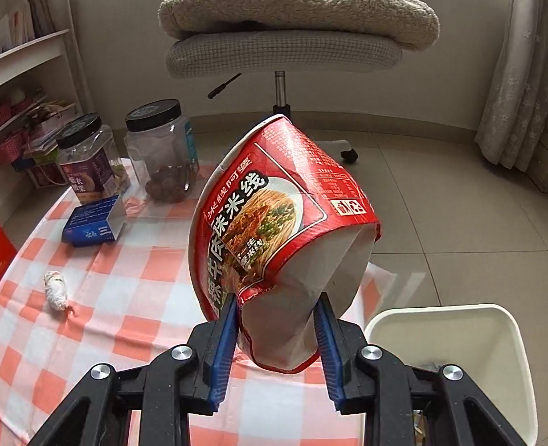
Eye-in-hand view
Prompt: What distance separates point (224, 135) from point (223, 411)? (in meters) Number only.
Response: 1.215

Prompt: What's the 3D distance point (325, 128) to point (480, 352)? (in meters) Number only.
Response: 1.163

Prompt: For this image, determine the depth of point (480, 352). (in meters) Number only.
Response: 0.281

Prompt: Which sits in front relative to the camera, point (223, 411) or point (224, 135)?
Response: point (223, 411)

